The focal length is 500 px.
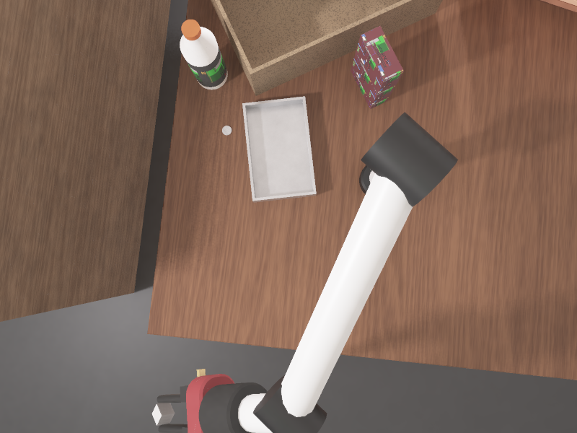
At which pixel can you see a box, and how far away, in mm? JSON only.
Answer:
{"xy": [376, 67], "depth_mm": 849}

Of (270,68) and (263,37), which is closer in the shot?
(270,68)

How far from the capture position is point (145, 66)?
1.70 meters

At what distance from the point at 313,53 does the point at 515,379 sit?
1.43 metres

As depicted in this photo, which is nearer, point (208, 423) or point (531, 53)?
point (208, 423)

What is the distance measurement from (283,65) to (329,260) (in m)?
0.38

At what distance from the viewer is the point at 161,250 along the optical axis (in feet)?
3.24

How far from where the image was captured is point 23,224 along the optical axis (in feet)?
3.44

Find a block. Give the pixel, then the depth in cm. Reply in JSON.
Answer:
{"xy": [163, 413], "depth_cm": 76.3}

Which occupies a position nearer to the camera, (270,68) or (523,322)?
(270,68)

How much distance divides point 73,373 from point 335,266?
1.63m

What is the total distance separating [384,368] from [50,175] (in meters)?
1.26

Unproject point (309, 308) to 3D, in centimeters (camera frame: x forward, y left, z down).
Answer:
(97.4, -4.1, 17.8)

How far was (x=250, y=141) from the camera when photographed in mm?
999

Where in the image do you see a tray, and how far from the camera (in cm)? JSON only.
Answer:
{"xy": [279, 149], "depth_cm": 99.7}

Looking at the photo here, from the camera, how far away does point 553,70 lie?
1.00 metres

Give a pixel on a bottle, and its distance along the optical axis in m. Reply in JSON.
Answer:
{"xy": [203, 55], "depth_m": 0.859}

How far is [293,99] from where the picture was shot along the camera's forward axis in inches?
38.57

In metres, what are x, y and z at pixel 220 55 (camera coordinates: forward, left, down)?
(0.917, 0.124, -0.292)

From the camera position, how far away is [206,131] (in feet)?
3.30

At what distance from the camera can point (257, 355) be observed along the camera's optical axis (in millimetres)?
1796
